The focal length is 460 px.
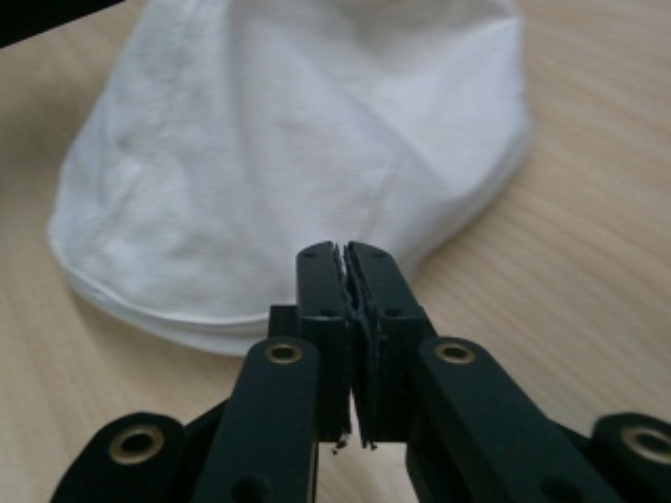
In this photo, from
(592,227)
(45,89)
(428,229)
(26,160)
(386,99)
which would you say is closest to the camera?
(428,229)

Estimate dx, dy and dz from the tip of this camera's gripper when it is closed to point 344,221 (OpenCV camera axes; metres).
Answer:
(0.003, -0.017, 0.047)

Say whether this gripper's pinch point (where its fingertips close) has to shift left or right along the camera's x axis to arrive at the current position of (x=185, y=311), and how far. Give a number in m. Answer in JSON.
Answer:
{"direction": "left", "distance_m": 0.050}

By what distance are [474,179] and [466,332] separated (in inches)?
2.42

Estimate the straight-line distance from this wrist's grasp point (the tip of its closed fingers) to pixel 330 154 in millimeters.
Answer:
66

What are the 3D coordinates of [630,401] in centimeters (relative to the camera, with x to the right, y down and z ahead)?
(9.1, 4.7, 14.8)

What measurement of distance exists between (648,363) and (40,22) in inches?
18.29

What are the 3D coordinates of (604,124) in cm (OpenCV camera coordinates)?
(13.3, -6.3, 23.5)

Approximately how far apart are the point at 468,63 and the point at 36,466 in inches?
9.50

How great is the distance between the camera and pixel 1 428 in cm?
14.8

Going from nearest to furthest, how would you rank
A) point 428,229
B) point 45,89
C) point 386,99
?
point 428,229
point 386,99
point 45,89

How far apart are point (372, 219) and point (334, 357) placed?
0.088 m

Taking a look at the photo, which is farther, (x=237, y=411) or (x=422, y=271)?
(x=422, y=271)

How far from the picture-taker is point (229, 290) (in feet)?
0.490

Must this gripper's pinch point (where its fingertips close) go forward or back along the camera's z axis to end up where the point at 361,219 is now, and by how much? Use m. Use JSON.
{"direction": "forward", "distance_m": 0.048}

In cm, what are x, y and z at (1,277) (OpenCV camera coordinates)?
(-14.9, 1.2, 19.1)

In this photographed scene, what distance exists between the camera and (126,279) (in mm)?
157

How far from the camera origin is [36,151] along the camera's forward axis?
0.248 meters

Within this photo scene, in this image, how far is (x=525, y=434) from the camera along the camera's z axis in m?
0.056

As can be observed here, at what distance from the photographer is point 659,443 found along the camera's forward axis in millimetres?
58

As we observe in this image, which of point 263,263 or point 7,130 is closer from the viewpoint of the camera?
point 263,263

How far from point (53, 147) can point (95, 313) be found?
130 millimetres

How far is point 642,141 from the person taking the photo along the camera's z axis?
225 millimetres

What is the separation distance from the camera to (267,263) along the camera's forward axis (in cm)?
14.9

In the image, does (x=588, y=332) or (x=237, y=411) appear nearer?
(x=237, y=411)

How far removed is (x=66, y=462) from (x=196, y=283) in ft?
0.233

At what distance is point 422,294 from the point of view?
0.176m
